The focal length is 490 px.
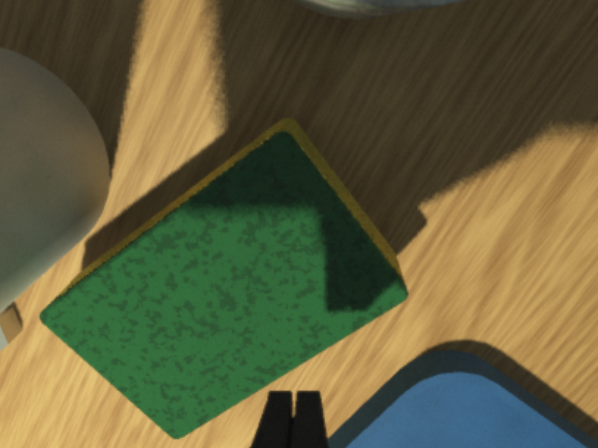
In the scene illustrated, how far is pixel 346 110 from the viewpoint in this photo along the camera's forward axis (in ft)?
0.56

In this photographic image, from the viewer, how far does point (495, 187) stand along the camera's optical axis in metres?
0.18

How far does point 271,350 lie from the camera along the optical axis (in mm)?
170

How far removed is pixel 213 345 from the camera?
0.559 feet

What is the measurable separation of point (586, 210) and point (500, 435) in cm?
10.8

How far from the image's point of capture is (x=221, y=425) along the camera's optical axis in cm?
22.4

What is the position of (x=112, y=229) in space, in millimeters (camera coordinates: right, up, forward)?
(-70, -2, 190)

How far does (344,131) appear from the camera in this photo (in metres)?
0.17

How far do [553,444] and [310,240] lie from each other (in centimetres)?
16.0

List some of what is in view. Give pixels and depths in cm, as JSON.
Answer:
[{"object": "nut", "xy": [3, 332], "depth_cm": 19.7}, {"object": "sponge", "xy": [231, 285], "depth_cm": 16.1}]

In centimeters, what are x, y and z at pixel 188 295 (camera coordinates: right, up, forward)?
(-3.6, -2.3, 16.4)

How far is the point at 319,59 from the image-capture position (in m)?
0.16

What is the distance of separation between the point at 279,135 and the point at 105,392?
14.8 centimetres

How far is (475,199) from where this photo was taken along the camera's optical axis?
179 millimetres

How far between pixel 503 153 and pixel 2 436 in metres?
0.25
